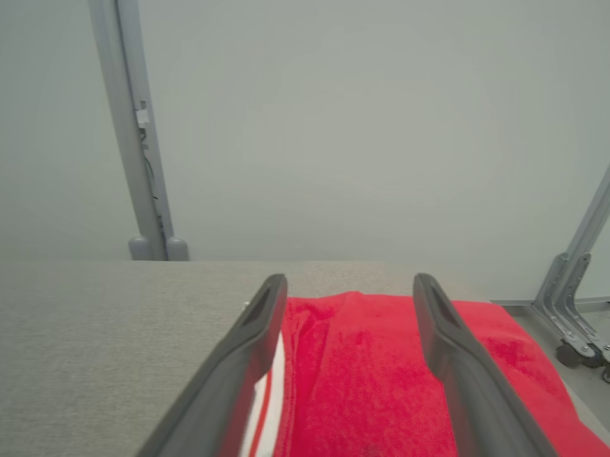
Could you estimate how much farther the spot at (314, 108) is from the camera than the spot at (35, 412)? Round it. approx. 40 centimeters
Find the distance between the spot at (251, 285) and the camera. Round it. approx. 35 centimeters
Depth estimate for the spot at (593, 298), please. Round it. approx. 78 centimeters
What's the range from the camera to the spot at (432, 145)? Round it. approx. 64 centimeters
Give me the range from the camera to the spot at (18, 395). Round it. approx. 21 centimeters
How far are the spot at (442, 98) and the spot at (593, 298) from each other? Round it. approx. 74 centimeters
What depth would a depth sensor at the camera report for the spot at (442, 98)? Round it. approx. 60 centimeters
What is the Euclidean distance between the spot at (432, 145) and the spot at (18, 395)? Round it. approx. 68 centimeters
